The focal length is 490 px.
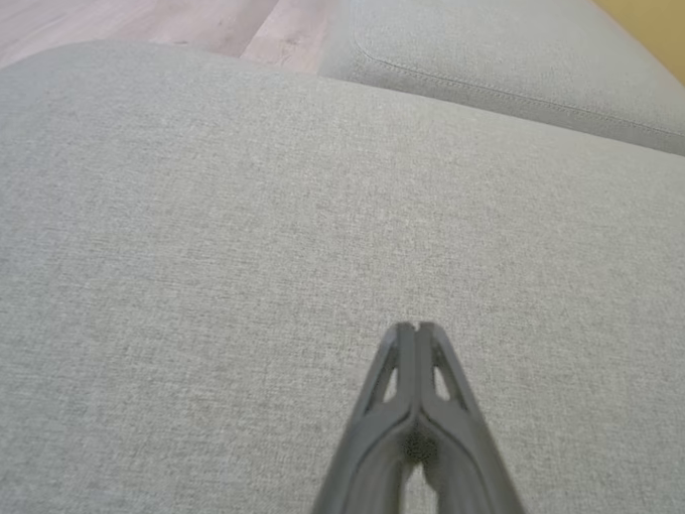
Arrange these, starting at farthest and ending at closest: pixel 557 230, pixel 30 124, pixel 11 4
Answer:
1. pixel 11 4
2. pixel 30 124
3. pixel 557 230

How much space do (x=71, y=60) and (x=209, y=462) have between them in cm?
34.3

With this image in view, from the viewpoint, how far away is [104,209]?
10.04 inches

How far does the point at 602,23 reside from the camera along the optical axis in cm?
88.0

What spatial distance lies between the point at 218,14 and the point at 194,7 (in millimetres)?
78

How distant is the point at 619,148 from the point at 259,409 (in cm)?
39.3

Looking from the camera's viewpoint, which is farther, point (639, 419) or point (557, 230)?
point (557, 230)

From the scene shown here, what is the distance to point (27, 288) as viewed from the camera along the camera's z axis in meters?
0.214

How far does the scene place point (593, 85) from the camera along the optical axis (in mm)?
614

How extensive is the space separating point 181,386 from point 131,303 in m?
0.046

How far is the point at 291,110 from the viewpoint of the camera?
36.3 cm

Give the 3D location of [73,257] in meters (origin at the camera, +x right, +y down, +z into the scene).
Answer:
(-0.115, 0.001, 0.228)

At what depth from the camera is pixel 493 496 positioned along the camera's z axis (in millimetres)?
60

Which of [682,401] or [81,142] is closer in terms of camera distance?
[682,401]

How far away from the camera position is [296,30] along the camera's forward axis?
5.276 feet

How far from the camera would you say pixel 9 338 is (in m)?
0.196

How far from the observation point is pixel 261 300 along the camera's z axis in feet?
0.721

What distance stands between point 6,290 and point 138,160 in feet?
0.340

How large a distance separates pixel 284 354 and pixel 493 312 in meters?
0.099

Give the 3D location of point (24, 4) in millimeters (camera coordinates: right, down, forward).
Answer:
(-816, -651, 1408)

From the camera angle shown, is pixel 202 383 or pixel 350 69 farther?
pixel 350 69

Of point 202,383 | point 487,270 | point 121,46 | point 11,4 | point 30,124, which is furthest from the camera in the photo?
point 11,4

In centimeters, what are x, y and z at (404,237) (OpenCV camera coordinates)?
(3.3, -1.0, 26.1)
